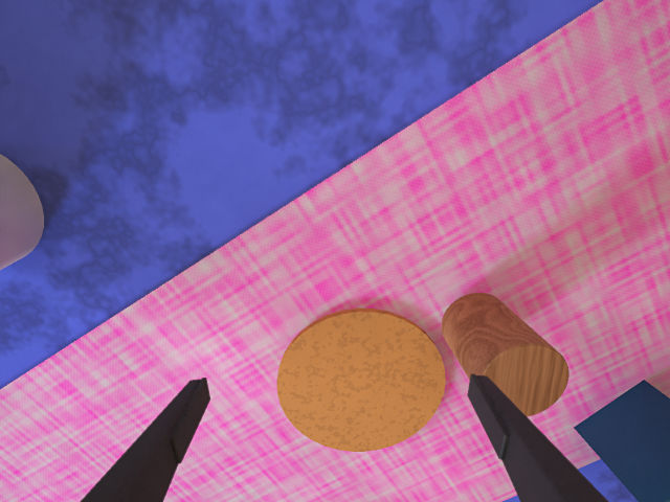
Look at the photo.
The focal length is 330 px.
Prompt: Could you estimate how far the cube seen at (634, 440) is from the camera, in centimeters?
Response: ~17.2 centimeters

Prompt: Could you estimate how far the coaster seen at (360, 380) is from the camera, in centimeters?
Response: ~17.9 centimeters

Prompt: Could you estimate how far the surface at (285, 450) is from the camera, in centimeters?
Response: ~19.9 centimeters

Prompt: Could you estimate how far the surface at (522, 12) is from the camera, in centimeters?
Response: ~13.4 centimeters

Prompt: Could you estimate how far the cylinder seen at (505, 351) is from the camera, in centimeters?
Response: ~12.5 centimeters

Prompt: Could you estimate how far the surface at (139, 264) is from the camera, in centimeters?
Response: ~16.4 centimeters

